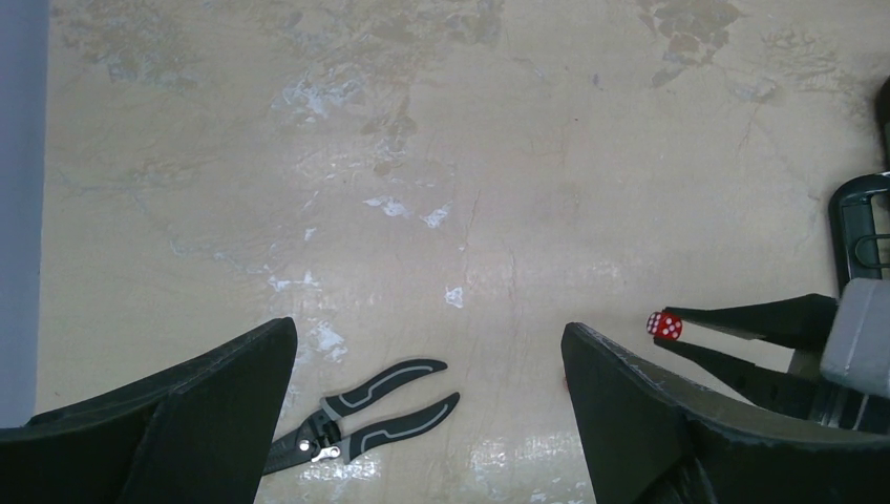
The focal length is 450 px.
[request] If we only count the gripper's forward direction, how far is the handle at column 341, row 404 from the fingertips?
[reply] About 7.1 centimeters.
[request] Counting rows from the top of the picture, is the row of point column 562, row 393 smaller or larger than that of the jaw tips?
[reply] Larger.
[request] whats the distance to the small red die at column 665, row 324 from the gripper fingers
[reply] About 23.2 centimeters.
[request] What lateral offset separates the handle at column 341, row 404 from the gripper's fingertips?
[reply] Left: 8.0 centimeters.
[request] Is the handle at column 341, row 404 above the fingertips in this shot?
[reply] No.
